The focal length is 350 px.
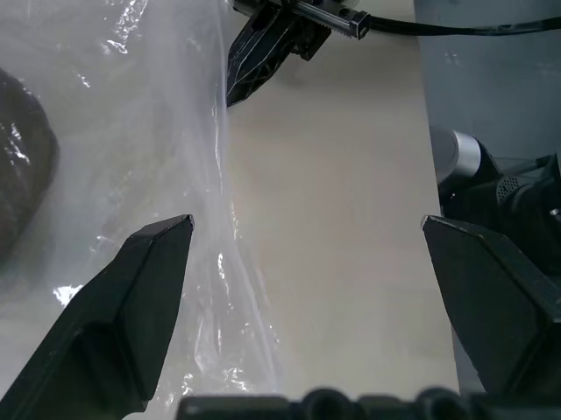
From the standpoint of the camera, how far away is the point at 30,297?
17.4cm

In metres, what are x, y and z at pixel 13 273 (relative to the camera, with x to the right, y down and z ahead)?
(-0.137, 0.032, 0.175)

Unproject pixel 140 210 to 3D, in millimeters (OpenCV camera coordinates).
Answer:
(-81, 0, 201)

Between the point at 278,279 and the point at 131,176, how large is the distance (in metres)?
0.107

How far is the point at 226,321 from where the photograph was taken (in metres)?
0.191

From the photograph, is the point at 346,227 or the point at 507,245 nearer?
the point at 507,245

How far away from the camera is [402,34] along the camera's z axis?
0.292 meters

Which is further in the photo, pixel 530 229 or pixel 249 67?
pixel 530 229

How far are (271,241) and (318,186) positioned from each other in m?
0.051

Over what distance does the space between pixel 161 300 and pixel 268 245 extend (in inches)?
5.44

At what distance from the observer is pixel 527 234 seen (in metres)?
0.300

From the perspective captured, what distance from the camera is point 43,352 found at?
56 mm

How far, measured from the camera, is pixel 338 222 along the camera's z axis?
0.751 feet

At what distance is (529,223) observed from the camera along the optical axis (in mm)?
299

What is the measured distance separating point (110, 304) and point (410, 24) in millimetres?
309

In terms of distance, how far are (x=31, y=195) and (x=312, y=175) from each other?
0.545 ft

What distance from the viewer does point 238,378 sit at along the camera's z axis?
183 millimetres

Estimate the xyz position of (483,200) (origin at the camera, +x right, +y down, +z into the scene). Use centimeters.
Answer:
(20.7, -1.0, 34.8)

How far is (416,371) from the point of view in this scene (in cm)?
20.5

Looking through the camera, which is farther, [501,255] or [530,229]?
[530,229]

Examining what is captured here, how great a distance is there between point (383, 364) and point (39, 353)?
0.191 meters

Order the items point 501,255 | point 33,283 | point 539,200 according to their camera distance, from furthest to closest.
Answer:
point 539,200, point 33,283, point 501,255

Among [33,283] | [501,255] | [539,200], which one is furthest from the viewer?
[539,200]
